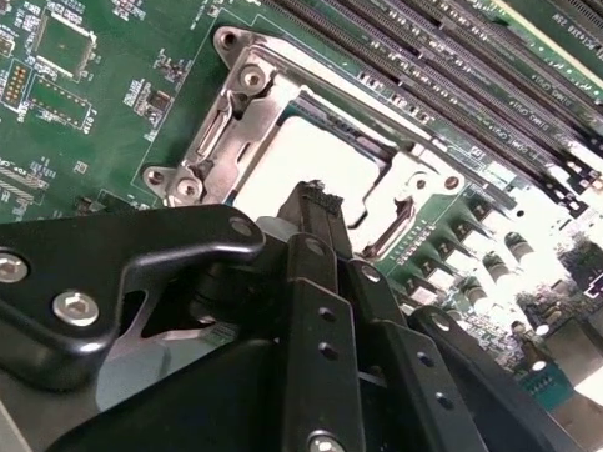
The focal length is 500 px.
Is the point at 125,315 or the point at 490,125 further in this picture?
the point at 490,125

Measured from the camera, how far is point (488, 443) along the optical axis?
9.6cm

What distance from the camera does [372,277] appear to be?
0.131m

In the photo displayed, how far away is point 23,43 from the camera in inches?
6.20

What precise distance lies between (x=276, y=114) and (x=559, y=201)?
0.103 m

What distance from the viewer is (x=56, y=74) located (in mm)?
163

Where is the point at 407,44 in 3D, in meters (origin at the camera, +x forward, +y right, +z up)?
(0.159, 0.033, 0.057)

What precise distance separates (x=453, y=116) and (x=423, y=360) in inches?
4.12

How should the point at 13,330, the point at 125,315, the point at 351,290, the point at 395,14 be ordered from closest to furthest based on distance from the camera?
the point at 13,330 → the point at 125,315 → the point at 351,290 → the point at 395,14

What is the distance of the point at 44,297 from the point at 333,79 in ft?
0.400

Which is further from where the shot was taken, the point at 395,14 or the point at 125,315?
the point at 395,14

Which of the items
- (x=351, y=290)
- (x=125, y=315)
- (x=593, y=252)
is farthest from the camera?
(x=593, y=252)

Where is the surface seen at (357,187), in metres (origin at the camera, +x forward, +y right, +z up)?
(0.177, 0.020, 0.013)

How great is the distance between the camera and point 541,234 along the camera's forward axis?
20.0cm

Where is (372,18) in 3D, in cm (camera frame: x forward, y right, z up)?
(15.5, 2.2, 6.4)

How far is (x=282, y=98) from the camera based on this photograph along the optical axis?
16.1 centimetres

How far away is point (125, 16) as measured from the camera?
6.10 inches

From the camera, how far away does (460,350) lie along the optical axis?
0.364 feet

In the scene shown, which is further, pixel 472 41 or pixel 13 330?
pixel 472 41

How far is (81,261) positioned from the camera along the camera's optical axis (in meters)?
0.079

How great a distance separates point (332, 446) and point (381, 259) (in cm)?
13.7

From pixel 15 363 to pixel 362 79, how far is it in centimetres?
13.4

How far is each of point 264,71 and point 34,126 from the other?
0.085m
